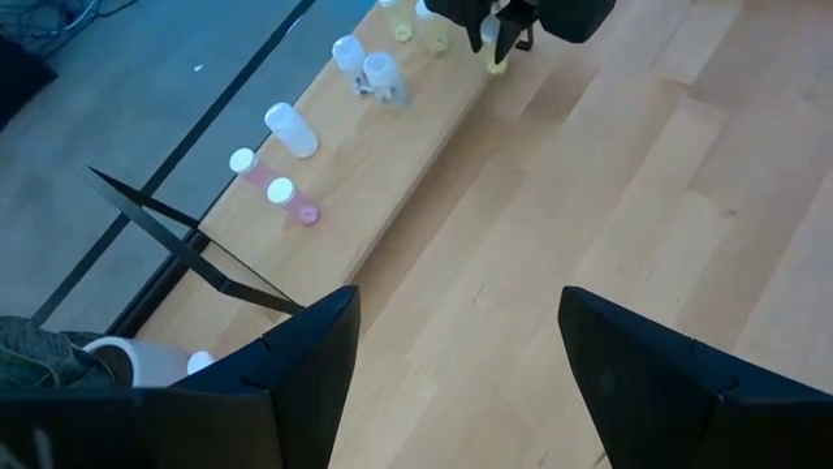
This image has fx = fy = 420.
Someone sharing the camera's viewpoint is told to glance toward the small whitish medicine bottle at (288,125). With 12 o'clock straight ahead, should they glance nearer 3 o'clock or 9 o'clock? 9 o'clock
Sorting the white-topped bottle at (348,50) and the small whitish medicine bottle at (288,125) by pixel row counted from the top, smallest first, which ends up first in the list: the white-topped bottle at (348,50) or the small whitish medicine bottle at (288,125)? The white-topped bottle
